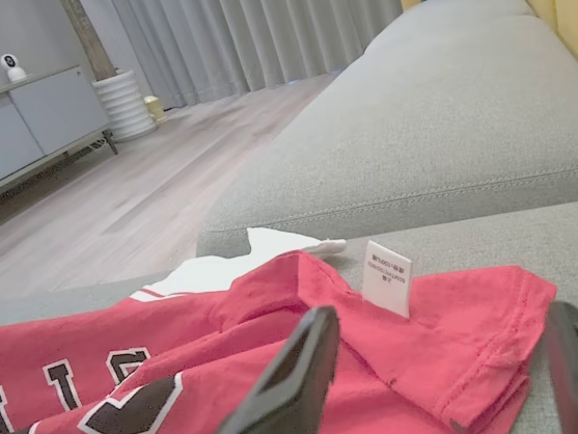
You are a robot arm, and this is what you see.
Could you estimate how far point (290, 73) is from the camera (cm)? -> approximately 394 centimetres
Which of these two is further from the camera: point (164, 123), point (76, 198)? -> point (164, 123)
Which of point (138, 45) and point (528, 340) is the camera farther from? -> point (138, 45)
